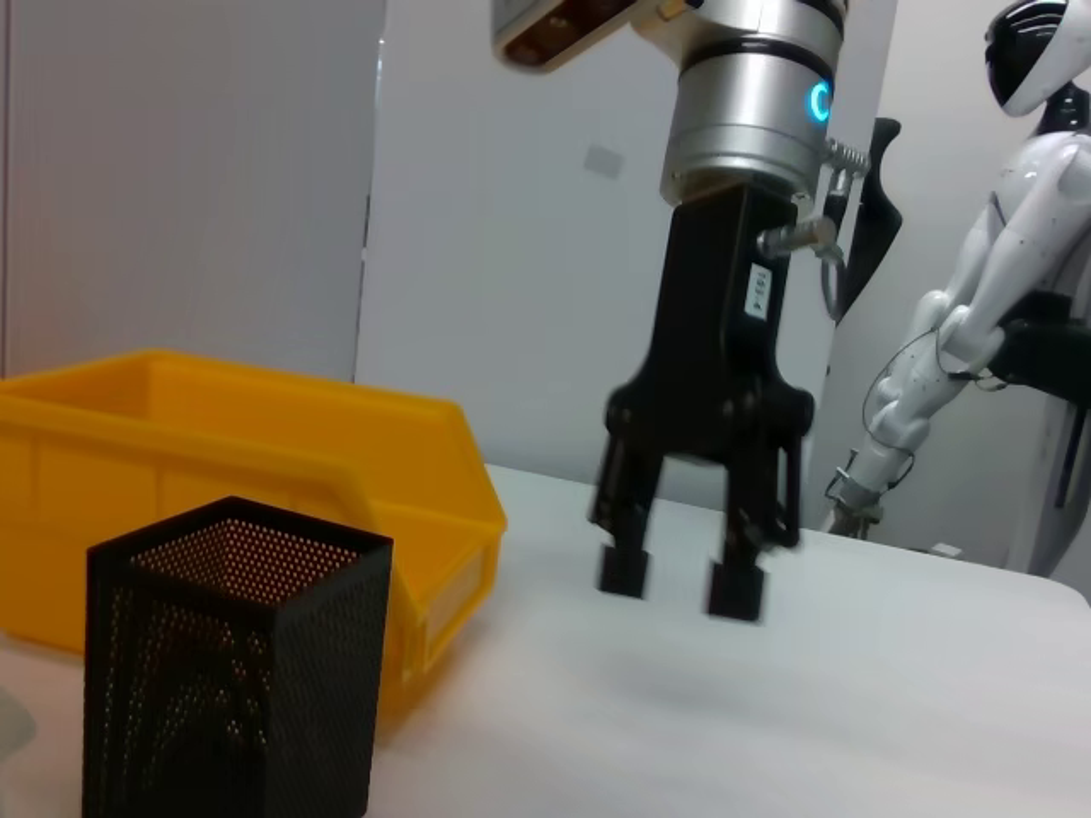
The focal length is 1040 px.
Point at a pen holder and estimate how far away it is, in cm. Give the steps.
Pixel: (230, 673)
Endpoints: (84, 656), (380, 661)
Span in the image = sqrt((380 - 84)^2 + (661 - 656)^2) = 296 px
Physical span ≈ 9.8 cm
Depth = focal length * physical span / span in the image = 1040 * 9.8 / 296 = 34.4 cm
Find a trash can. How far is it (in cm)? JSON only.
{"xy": [258, 462], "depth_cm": 42.8}
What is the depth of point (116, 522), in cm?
45.8
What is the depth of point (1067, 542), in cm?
203.4
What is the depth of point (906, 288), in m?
2.476
